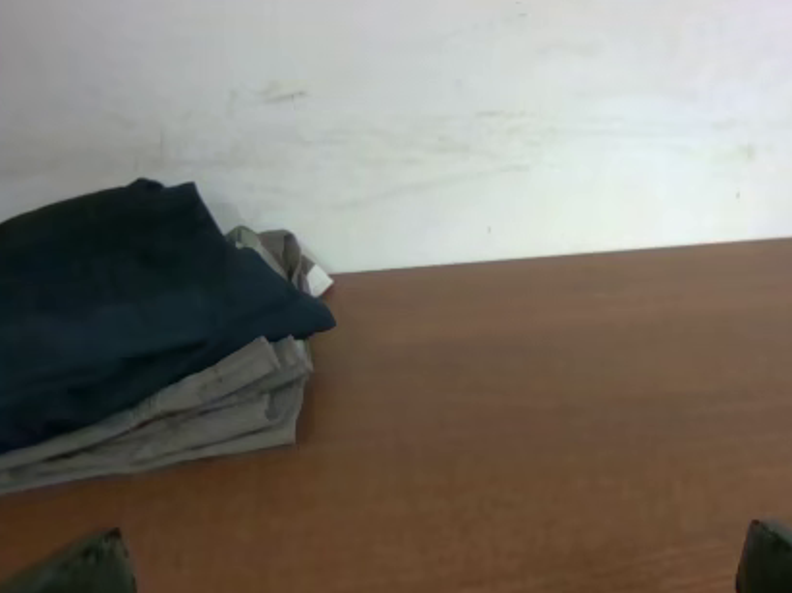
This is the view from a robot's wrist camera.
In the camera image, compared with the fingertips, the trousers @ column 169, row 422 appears higher.
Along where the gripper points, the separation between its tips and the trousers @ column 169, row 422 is 25.2 centimeters.
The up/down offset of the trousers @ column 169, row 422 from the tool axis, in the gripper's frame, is 14.5 centimeters down.
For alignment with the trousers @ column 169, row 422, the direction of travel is left.
